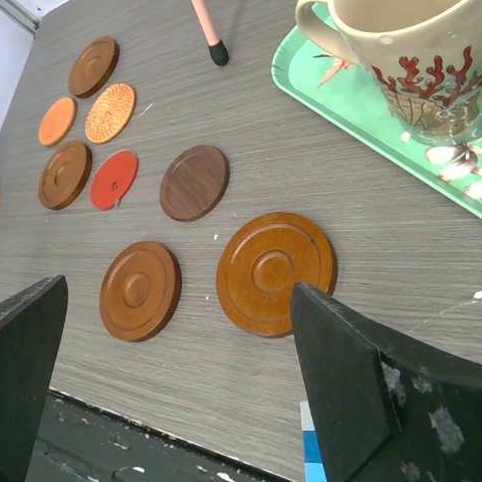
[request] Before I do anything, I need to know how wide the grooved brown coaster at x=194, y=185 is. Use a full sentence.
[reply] To fit around the grooved brown coaster at x=194, y=185, the fingers should spread 88 millimetres.
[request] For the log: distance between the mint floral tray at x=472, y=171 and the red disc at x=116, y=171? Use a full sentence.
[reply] distance from the mint floral tray at x=472, y=171 to the red disc at x=116, y=171 is roughly 398 millimetres
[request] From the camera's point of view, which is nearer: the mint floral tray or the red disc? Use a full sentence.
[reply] Between the red disc and the mint floral tray, the nearer to the camera turns out to be the mint floral tray.
